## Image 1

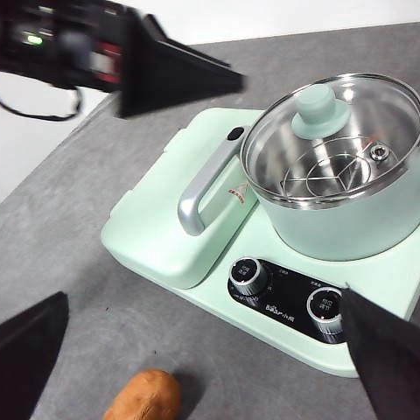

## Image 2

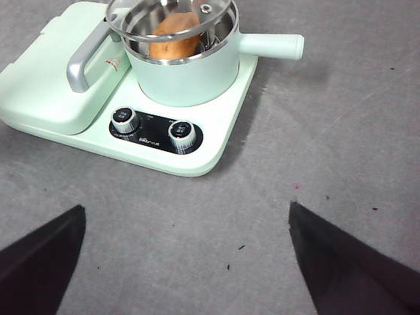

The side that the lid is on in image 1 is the right.
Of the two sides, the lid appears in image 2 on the left.
